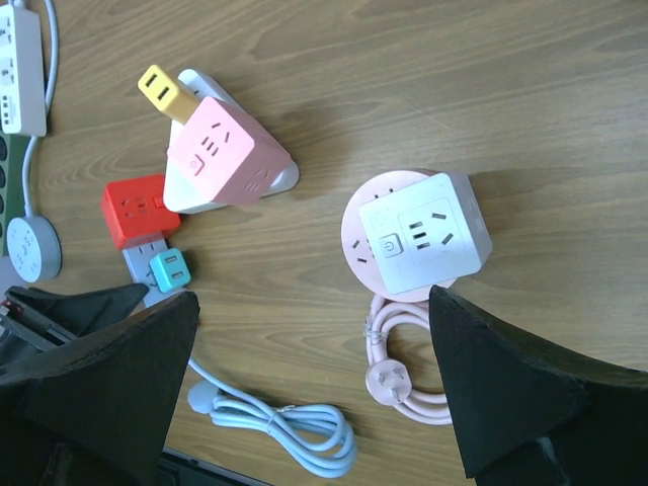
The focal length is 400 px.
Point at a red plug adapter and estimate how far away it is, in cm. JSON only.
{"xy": [136, 215], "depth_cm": 41.3}
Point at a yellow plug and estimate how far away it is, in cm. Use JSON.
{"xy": [169, 96], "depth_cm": 32.2}
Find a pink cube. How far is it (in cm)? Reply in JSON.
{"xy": [224, 151], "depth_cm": 28.9}
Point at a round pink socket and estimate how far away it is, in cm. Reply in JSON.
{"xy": [358, 253], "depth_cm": 31.7}
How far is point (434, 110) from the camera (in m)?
0.297
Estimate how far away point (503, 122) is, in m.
0.275
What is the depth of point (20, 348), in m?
0.384
